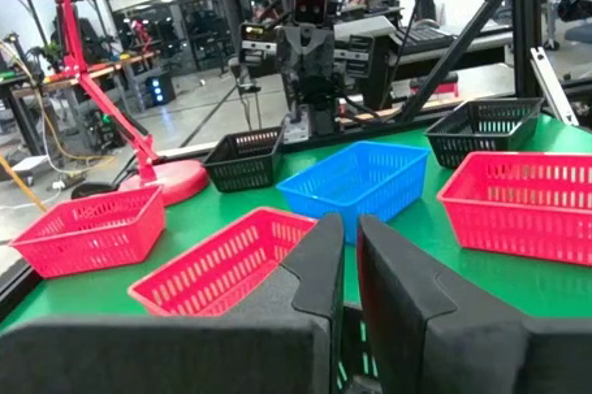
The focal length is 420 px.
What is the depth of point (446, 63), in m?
0.714
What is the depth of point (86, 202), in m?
0.557
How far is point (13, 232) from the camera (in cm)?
282.5
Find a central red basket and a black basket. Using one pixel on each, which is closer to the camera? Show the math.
Central red basket: pixel (203, 282), depth ≈ 37.7 cm
Black basket: pixel (463, 135), depth ≈ 51.6 cm
Comparison: 37.7 < 51.6
Answer: central red basket
